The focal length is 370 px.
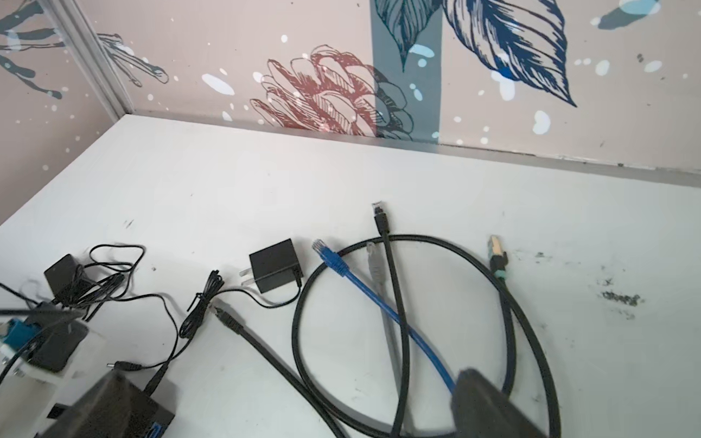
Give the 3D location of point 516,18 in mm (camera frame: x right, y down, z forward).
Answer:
(171, -200, 399)

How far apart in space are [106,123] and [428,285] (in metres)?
0.712

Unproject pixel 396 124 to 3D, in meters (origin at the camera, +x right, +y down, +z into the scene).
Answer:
(0.062, -0.128, 0.530)

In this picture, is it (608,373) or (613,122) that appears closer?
(608,373)

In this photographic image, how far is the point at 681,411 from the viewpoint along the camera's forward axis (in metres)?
0.301

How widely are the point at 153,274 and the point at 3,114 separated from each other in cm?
42.6

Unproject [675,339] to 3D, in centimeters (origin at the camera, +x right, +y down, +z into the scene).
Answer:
(23.9, 8.2, 32.9)

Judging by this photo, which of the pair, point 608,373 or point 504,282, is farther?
point 504,282

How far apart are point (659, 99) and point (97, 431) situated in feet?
1.711

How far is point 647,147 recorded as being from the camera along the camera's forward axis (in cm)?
44.9

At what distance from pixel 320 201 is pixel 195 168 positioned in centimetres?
21.7

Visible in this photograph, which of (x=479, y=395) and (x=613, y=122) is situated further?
(x=613, y=122)

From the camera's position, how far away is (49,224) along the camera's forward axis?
486 millimetres

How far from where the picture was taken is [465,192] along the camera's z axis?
0.440 meters

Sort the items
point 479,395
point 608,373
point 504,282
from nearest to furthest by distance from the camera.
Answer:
point 479,395 → point 608,373 → point 504,282

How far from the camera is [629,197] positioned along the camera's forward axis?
0.414 metres

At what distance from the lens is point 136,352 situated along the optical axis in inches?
13.95

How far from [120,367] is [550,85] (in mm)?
531

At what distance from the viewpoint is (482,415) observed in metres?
0.091

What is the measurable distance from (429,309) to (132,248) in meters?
0.363

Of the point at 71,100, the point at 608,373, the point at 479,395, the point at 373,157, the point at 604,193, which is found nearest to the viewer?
the point at 479,395

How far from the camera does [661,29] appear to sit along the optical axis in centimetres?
37.3

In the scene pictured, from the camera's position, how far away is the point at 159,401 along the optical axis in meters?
0.324
